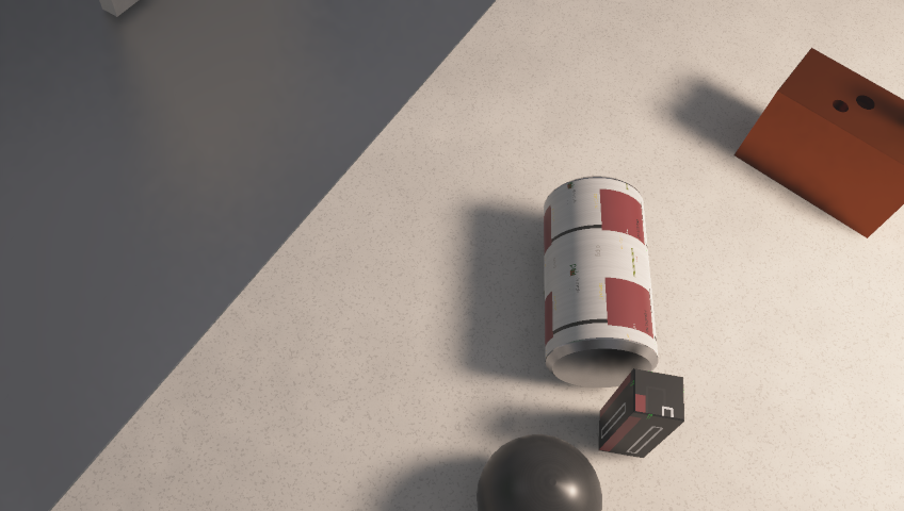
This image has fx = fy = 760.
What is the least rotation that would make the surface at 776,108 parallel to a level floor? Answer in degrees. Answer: 90°.
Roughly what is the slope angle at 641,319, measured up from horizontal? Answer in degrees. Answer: 30°.
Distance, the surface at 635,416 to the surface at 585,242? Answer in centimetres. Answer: 11 cm.
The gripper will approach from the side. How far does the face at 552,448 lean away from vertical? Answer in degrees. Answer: 54°.
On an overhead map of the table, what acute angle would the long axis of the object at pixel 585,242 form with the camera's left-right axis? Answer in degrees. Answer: 87°.
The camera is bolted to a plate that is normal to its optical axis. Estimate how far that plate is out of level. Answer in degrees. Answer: 32°.
